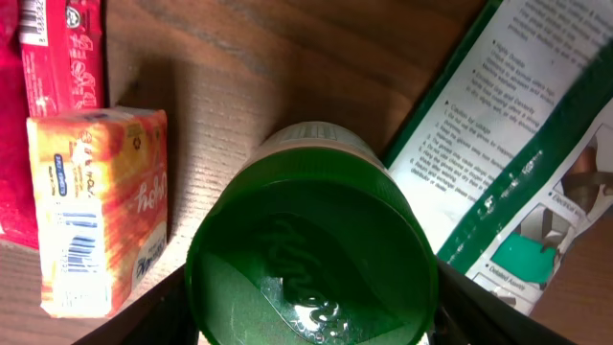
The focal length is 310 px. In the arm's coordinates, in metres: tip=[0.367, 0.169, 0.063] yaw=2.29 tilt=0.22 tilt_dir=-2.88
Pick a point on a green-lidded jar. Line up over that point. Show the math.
Green-lidded jar: pixel (311, 264)
Going straight down, the gripper lands at: (302, 285)
Gap right in the image ≈ 0.001 m
Gap up in the image ≈ 0.014 m
Image right, in the arm's axes = (cos(yaw), sin(yaw)) = (cos(2.29), sin(2.29)) = (-0.659, 0.752)
Image up, in the arm's axes = (-sin(yaw), cos(yaw)) = (-0.752, -0.659)
Move = gap right × image right + gap up × image up = 0.001 × (-0.659, 0.752) + 0.014 × (-0.752, -0.659) = (-0.011, -0.008) m
New position = tip + move = (0.367, 0.169) + (-0.011, -0.008) = (0.356, 0.161) m
Distance to move = √((-0.011)² + (-0.008)²) = 0.014 m
Lined up before the move (within 0.02 m)? 0.014 < 0.02, so yes
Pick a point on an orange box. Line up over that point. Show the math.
Orange box: pixel (99, 156)
Going straight down, the gripper lands at: (302, 285)
Gap right in the image ≈ -0.065 m
Gap up in the image ≈ 0.037 m
Image right, in the arm's axes = (cos(yaw), sin(yaw)) = (cos(2.29), sin(2.29)) = (-0.659, 0.752)
Image up, in the arm's axes = (-sin(yaw), cos(yaw)) = (-0.752, -0.659)
Move = gap right × image right + gap up × image up = -0.065 × (-0.659, 0.752) + 0.037 × (-0.752, -0.659) = (0.015, -0.073) m
New position = tip + move = (0.367, 0.169) + (0.015, -0.073) = (0.382, 0.096) m
Distance to move = √(0.015² + (-0.073)²) = 0.075 m
Lined up before the move (within 0.02 m)? 0.075 ≥ 0.02, so no
